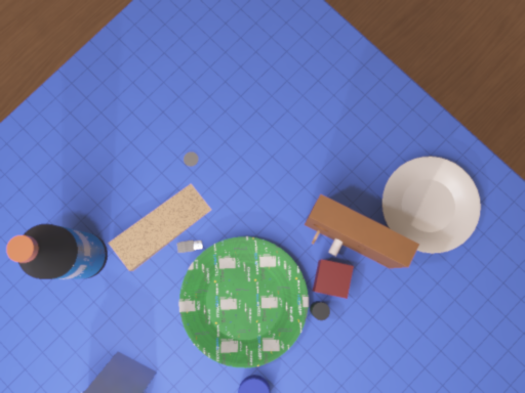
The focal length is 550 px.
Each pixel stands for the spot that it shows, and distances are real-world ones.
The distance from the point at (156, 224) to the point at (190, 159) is 0.112m.
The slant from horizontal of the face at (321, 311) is 0°.
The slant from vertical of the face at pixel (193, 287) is 61°.
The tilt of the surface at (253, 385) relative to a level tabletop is 2°.
